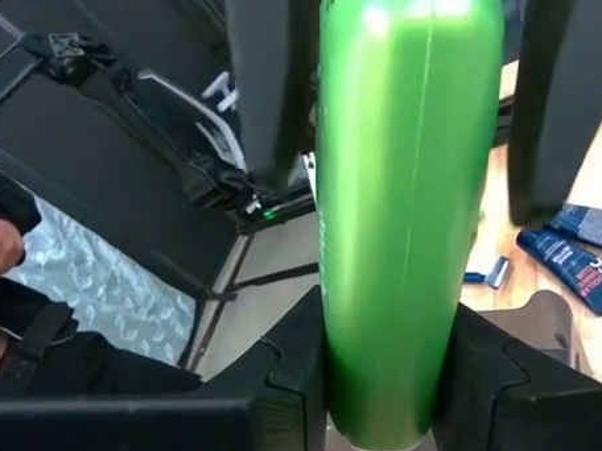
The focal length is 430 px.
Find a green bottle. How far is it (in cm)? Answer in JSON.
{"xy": [405, 198], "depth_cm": 6.2}
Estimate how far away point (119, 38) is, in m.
2.480
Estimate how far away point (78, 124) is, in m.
2.131
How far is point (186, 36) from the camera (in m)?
2.821
